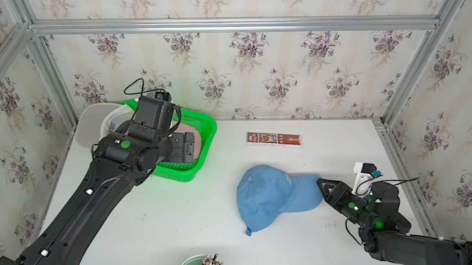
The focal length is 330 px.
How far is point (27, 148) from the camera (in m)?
0.991
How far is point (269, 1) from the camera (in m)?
0.949
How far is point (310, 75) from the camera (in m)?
1.139
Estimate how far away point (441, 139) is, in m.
1.016
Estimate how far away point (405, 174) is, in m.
1.123
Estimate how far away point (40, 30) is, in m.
0.955
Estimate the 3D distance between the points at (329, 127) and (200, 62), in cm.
53.2
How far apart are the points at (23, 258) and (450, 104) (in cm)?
110.7
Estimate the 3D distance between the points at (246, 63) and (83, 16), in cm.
51.8
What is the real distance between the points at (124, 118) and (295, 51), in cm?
61.2
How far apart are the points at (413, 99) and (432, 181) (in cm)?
29.1
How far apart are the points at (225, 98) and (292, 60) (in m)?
0.269
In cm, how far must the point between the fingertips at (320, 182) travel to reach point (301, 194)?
6.2
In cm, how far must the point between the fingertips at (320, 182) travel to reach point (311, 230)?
13.8
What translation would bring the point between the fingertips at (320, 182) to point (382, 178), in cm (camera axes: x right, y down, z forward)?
12.3, -2.0, -10.4
